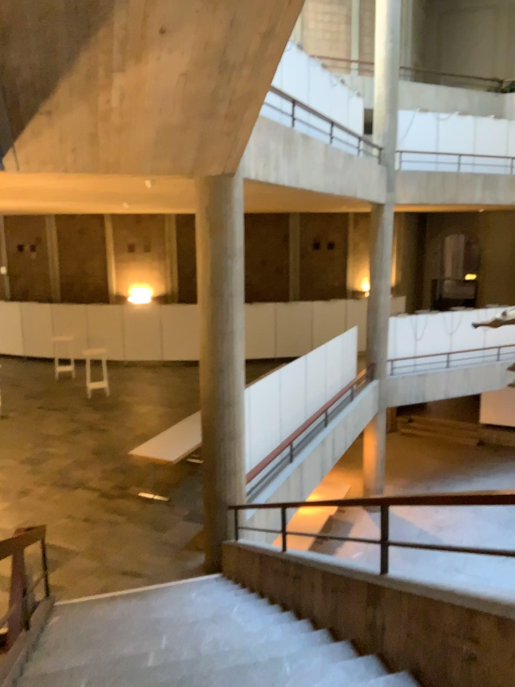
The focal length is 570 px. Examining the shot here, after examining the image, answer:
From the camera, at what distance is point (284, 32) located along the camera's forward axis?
452cm

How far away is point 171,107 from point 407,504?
376cm

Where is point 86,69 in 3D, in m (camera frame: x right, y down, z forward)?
(-1.32, -2.06, 4.46)

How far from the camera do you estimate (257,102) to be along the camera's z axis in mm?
4879

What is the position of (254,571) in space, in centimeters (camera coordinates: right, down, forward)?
(-1, 199, 485)

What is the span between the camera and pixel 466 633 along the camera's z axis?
7.43 feet

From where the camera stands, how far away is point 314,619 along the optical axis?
3.78m

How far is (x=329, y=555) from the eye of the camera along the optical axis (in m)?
3.91

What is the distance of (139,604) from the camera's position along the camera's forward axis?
478 centimetres

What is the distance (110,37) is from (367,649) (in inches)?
172

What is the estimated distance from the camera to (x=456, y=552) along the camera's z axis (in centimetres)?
265

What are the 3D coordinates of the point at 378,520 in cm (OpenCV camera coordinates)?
(69, 104, 325)

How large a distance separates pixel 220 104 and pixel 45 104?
4.70ft

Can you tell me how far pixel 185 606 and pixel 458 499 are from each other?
2.97m

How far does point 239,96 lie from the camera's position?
4797 millimetres

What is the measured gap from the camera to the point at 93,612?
4.67 meters
